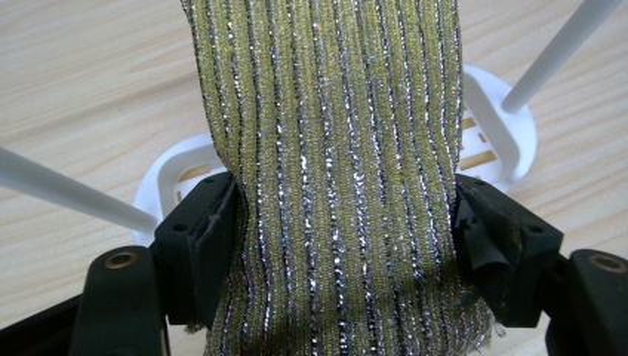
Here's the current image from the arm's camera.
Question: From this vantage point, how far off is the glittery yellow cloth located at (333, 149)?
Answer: 8.0 centimetres

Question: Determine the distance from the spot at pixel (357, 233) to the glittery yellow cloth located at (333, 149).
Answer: 2.1 centimetres

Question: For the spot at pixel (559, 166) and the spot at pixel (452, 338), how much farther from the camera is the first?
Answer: 7.0 centimetres

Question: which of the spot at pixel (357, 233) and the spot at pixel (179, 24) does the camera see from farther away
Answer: the spot at pixel (179, 24)

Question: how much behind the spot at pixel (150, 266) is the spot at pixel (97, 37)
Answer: 13.5 centimetres

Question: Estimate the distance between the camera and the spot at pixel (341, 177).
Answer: 7.9 centimetres

